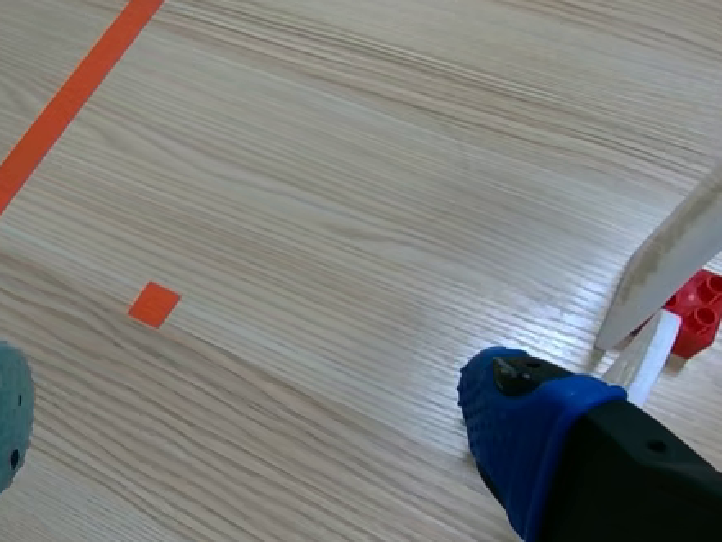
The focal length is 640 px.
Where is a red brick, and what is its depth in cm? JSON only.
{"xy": [698, 308], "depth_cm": 26.6}
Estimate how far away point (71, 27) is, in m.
0.39
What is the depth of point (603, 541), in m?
0.09
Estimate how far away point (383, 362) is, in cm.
29.7
